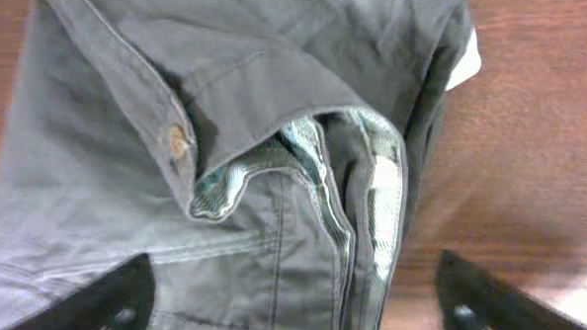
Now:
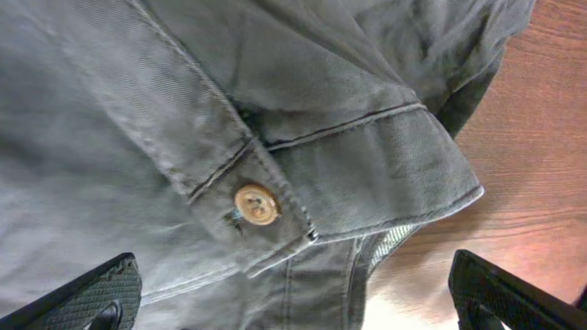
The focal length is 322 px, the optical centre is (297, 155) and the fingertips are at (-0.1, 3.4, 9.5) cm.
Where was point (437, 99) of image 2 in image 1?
[411, 90]
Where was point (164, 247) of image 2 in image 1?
[155, 214]
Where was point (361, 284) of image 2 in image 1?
[361, 296]
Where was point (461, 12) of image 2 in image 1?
[387, 9]
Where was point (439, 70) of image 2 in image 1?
[400, 64]
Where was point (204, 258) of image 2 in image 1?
[184, 228]
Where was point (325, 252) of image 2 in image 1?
[306, 245]
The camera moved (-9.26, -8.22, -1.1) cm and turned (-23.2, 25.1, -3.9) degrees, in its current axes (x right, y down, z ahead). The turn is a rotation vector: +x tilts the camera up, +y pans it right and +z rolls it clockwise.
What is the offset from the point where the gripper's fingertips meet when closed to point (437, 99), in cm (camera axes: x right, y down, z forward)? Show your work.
Match in image 1: (411, 90)
Lens distortion: small
Corrected for the turn = (411, 90) rotated by (23.2, -25.1, 3.9) degrees = (280, -55)
Parallax in x = 280 - 437 = -157 px
Pixels from centre = 280 - 297 = -17 px
Depth = (focal length · move right - pixels from centre · move ahead) / parallax = (322 · (-9.26) - (-17) · (-1.1)) / (-157) = (-2981.72 - 18.7) / (-157) = -3000.42 / (-157) = 19.1 cm
Right of the camera = (x - centre x) · depth / focal length = (437 - 297) · 19.1 / 322 = 8.3 cm
Down from the camera = (y - centre y) · depth / focal length = (99 - 155) · 19.1 / 322 = -3.3 cm
From the fingertips = (right, down, depth) - fingertips = (8.3, -3.3, 19.1) - (-0.1, 3.4, 9.5) = (8.4, -6.7, 9.6) cm
Between the fingers? no
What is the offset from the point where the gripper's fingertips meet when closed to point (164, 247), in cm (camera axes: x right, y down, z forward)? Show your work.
Match in image 1: (155, 214)
Lens distortion: small
Corrected for the turn = (155, 214) rotated by (23.2, -25.1, 3.9) degrees = (-79, 56)
Parallax in x = -79 - 164 = -243 px
Pixels from centre = -79 - 297 = -376 px
Depth = (focal length · move right - pixels from centre · move ahead) / parallax = (322 · (-9.26) - (-376) · (-1.1)) / (-243) = (-2981.72 - 413.6) / (-243) = -3395.32 / (-243) = 14.0 cm
Right of the camera = (x - centre x) · depth / focal length = (164 - 297) · 14.0 / 322 = -5.8 cm
Down from the camera = (y - centre y) · depth / focal length = (247 - 155) · 14.0 / 322 = 4.0 cm
From the fingertips = (right, down, depth) - fingertips = (-5.8, 4.0, 14.0) - (-0.1, 3.4, 9.5) = (-5.7, 0.6, 4.5) cm
Between the fingers? no
